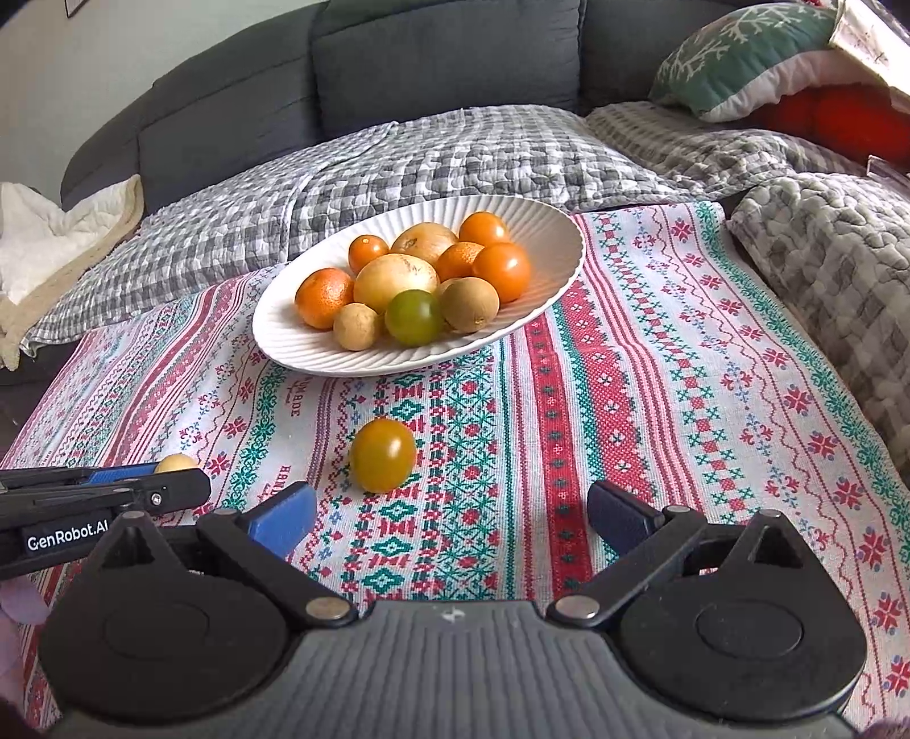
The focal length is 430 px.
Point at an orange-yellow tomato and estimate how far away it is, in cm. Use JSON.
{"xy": [383, 455], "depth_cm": 17.2}
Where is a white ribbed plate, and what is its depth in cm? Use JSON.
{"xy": [546, 228], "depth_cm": 25.8}
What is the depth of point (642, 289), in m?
0.241
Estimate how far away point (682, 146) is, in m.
0.337
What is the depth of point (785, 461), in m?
0.135
